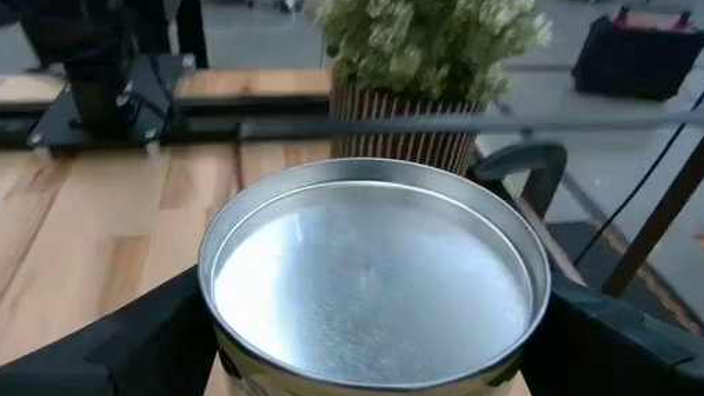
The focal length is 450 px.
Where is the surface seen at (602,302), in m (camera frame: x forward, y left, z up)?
(0.083, -0.045, -0.019)

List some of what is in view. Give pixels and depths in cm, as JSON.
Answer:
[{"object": "can", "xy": [370, 278], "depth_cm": 9.7}]

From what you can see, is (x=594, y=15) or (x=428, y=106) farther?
(x=594, y=15)

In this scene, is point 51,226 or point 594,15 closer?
point 51,226

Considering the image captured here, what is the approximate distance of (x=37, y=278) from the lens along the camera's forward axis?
1.040 feet

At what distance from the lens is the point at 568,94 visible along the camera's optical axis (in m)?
2.591

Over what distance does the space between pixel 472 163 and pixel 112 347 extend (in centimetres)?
40.7

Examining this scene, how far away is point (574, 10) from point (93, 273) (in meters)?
4.263

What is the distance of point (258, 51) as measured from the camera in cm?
277.2

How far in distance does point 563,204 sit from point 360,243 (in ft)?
6.282

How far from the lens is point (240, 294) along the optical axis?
90 mm

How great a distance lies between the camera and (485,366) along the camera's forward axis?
7.6 centimetres

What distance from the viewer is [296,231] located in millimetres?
107

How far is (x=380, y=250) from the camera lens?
0.338 feet

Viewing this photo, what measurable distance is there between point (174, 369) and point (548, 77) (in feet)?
9.928

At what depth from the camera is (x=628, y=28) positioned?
2.304m

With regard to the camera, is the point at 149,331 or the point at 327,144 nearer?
the point at 149,331

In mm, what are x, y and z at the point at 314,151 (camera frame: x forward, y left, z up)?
(476, 41, 50)
